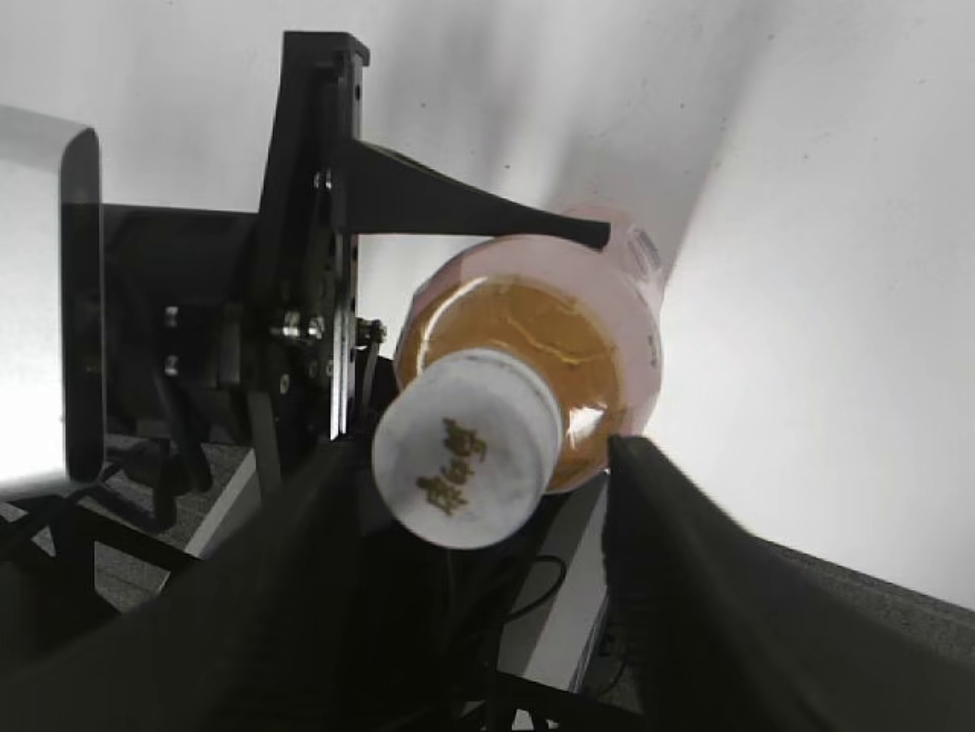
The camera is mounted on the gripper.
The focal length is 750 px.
> How far do I shift left or right to line up with the white cap @ (x=465, y=446)? (in millimeters)
left: 3 millimeters
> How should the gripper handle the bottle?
Hold it firmly around the body without squeezing too hard, and keep it upright.
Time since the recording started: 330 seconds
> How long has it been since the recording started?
330 seconds
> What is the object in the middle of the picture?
It is a bottle of amber-brown liquid with a white cap.
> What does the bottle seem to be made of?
Clear plastic
